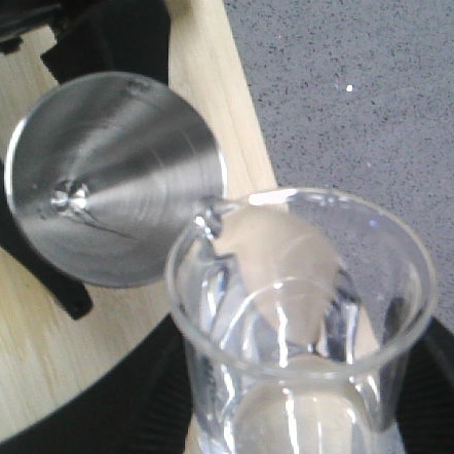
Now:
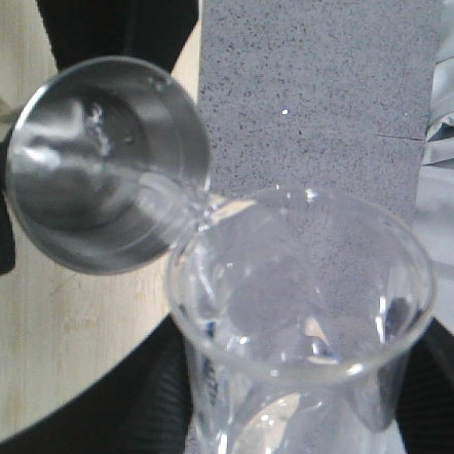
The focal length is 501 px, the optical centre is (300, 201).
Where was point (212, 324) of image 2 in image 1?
moved
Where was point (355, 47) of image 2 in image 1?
out of view
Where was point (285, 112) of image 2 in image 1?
[349, 88]
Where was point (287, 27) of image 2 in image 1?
[321, 5]
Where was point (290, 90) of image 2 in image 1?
[347, 65]
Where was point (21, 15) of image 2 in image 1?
hidden
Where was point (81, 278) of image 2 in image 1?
hidden
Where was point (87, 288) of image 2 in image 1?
hidden
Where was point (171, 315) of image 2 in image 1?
on the gripper
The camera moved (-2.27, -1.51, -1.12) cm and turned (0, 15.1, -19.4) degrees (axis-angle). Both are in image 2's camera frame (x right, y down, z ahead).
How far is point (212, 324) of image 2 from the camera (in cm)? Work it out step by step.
Same point in image 1: it moved, so can't triangulate
Depth: about 11.5 cm
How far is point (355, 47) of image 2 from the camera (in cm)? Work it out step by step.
Same point in image 1: out of view, so can't triangulate
Depth: about 43.7 cm
